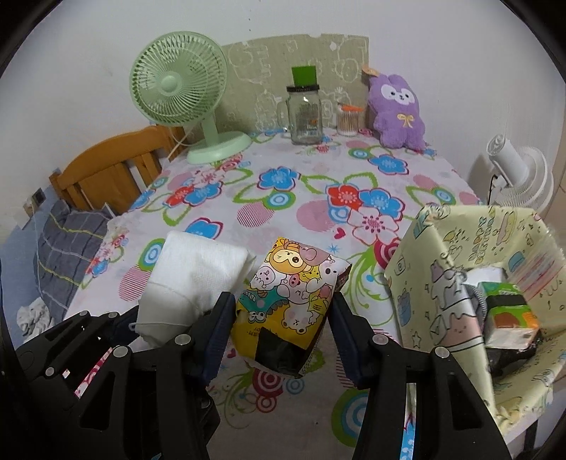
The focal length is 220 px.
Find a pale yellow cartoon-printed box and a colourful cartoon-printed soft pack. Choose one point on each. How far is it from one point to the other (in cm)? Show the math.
Pale yellow cartoon-printed box: pixel (425, 283), depth ≈ 11.9 cm
Colourful cartoon-printed soft pack: pixel (290, 301), depth ≈ 11.1 cm
Offset across the image ≈ 9.0 cm
Depth offset = 11.9 - 11.1 = 0.8 cm
Distance = √(offset across the image² + depth offset²) = √(9.0² + 0.8²) = 9.0 cm
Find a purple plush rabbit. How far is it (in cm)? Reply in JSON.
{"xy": [396, 110], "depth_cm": 37.8}
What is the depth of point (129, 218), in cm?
35.5
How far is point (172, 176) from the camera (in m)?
0.45
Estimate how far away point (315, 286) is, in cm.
11.4
